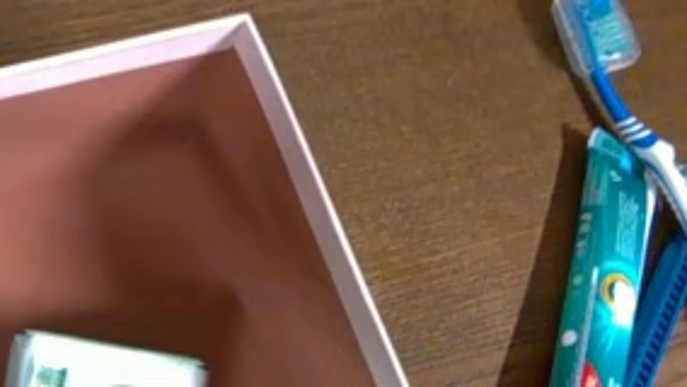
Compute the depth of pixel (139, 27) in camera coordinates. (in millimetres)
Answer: Pixel (139, 27) sits about 296 mm away.
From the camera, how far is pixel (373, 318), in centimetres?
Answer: It's roughly 18.5 cm from the lens.
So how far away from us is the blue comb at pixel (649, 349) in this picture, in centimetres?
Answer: About 31.0 cm.
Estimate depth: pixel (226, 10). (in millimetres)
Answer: 313 mm, roughly.
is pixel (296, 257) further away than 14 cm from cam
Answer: Yes.
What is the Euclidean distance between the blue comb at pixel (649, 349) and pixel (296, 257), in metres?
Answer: That's roughly 0.165 m.
